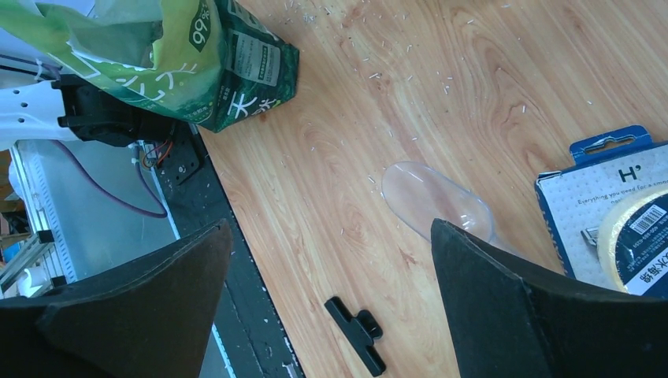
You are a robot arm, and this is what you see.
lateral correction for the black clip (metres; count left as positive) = -0.04
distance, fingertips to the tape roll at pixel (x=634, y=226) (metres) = 0.22
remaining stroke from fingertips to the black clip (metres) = 0.04
